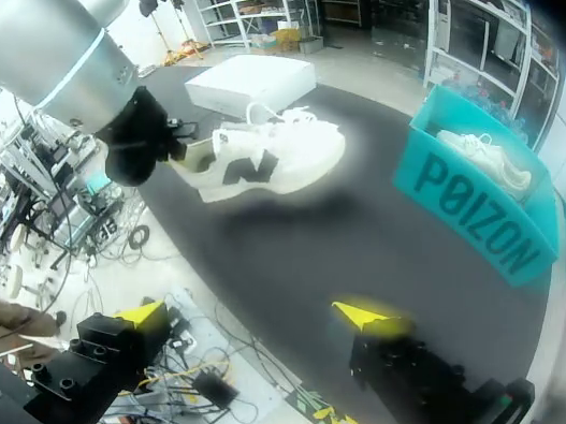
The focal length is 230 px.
Which has the larger distance to the camera, the spot at (125, 202) or the spot at (170, 280)?
Answer:
the spot at (125, 202)
Which has the larger distance to the camera, the spot at (203, 217) or the spot at (299, 68)?
Answer:
the spot at (299, 68)
Which has the larger distance to the camera, the spot at (139, 205) or the spot at (144, 199)?
Answer:
the spot at (139, 205)
Next, the distance between the spot at (173, 223) and the spot at (125, 202). Give it in cm.
Answer:
160.0 centimetres
Give me the depth of the spot at (173, 223). Give it in cm.
Answer:
47.0 centimetres
